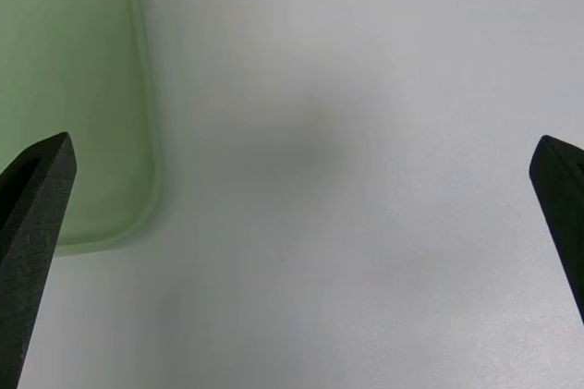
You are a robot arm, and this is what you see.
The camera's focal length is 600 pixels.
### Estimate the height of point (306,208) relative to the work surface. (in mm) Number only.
0

